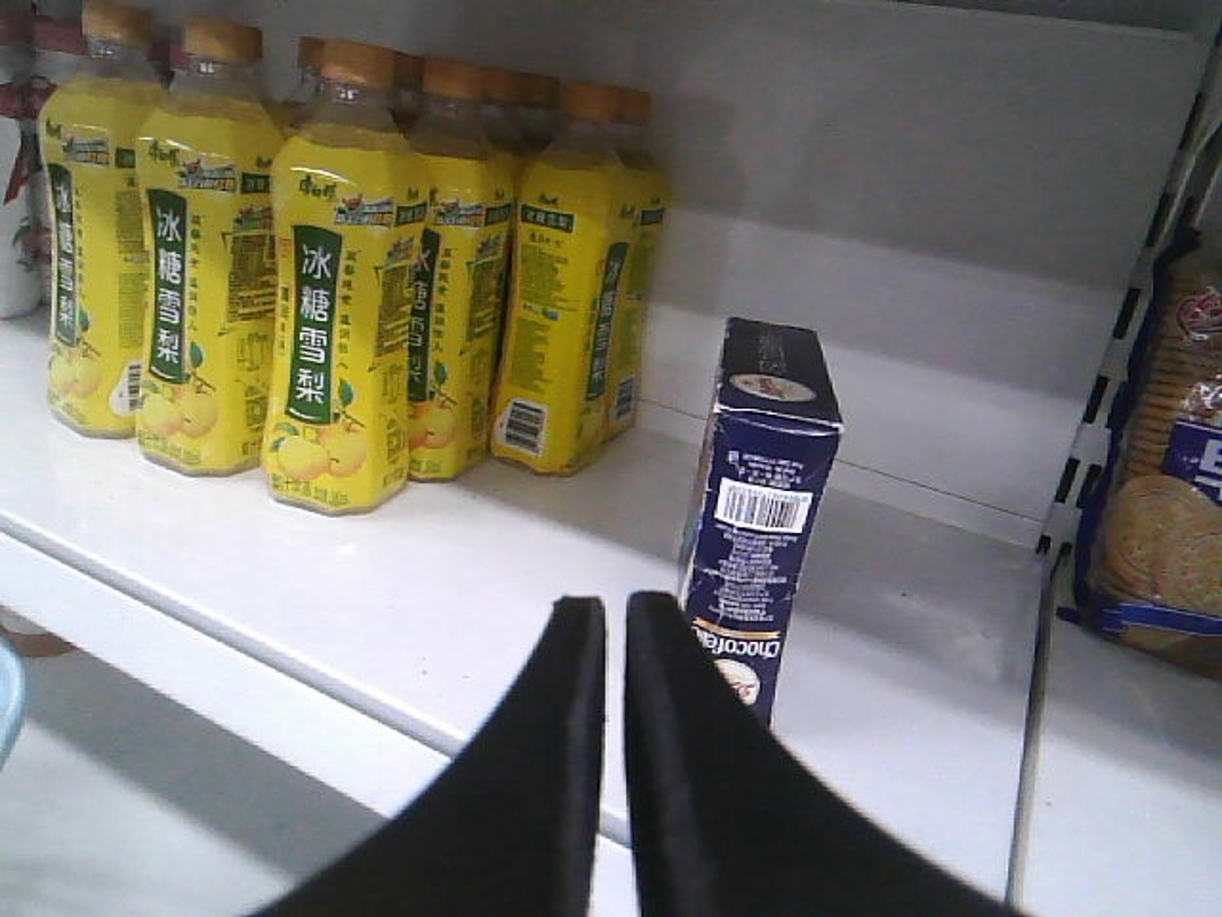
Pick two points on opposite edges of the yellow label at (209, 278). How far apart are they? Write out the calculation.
Actual size ≈ 17.7 cm
Endpoints: (209, 100), (209, 472)
Size in the image = 472 - 100 = 372 px
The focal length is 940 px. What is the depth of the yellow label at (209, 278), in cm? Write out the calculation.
Distance from the camera = focal length × actual size / size in the image = 940 × 17.7 / 372 = 44.7 cm
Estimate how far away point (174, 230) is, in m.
0.437
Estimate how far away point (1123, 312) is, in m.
0.498
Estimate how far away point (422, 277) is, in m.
0.468
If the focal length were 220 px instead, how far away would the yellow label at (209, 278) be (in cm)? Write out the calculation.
Distance from the camera = focal length × actual size / size in the image = 220 × 17.7 / 372 = 10.5 cm
